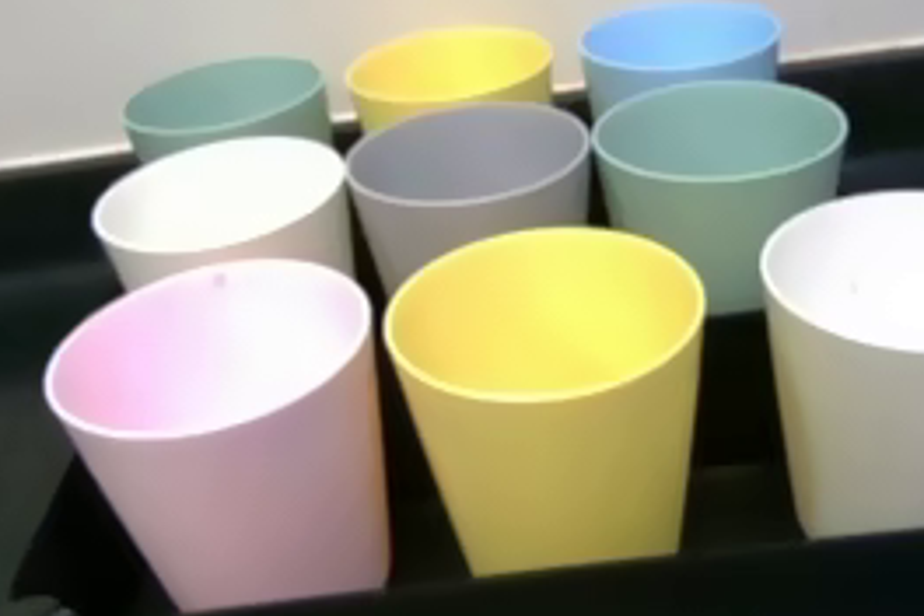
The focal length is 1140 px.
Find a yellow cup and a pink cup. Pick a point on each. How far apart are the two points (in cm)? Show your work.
Yellow cup: pixel (540, 334), depth: about 29.4 cm
Pink cup: pixel (236, 344), depth: about 29.1 cm
Offset in the image plane: about 7.8 cm
Depth offset = 29.4 - 29.1 = 0.3 cm
Total distance = sqrt(offset in the image plane^2 + depth offset^2) = sqrt(7.8^2 + 0.3^2) = 7.8 cm
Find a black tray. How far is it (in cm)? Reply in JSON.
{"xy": [768, 596], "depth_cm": 26.8}
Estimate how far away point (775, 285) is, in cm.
25.9
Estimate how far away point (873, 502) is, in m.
0.267
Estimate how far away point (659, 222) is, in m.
0.330
